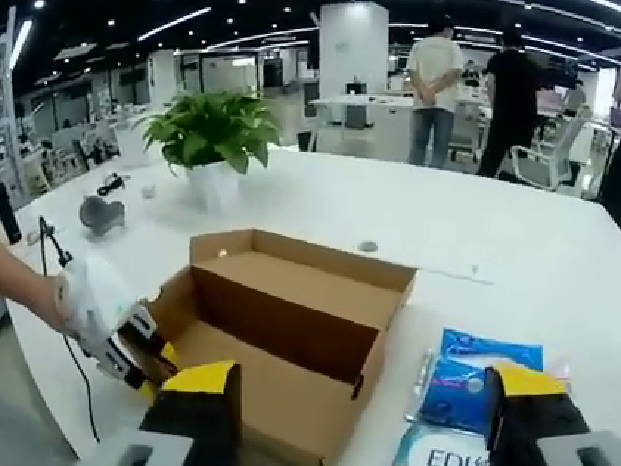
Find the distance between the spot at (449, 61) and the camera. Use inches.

81 in.

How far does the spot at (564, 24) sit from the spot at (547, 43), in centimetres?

74 cm.

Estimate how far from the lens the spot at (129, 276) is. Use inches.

22 in.

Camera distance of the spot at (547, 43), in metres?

3.87 m.

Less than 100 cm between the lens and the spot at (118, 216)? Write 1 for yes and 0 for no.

1

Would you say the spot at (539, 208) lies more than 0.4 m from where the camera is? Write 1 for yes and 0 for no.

1

